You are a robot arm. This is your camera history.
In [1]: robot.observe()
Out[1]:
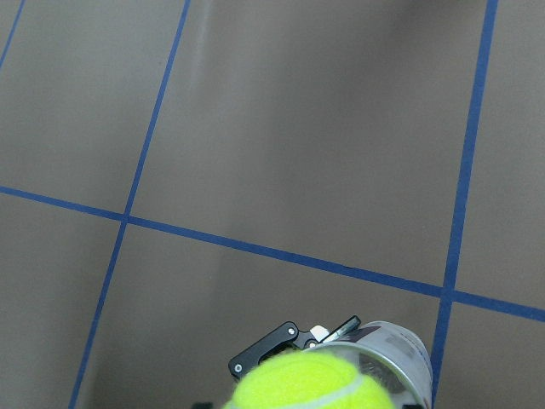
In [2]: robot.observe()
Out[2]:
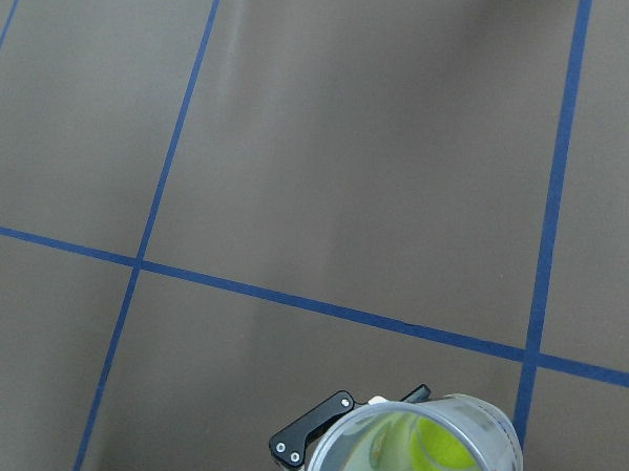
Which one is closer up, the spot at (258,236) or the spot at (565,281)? the spot at (565,281)
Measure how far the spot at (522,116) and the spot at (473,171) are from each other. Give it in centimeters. roughly 6.1 cm
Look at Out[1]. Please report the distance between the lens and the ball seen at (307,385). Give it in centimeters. roughly 14.1 cm
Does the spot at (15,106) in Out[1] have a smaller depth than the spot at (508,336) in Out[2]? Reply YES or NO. NO
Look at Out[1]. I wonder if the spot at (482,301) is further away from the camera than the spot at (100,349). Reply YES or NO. NO
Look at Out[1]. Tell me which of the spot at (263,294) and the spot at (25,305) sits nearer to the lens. the spot at (263,294)
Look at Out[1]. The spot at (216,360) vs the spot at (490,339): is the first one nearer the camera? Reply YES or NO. NO
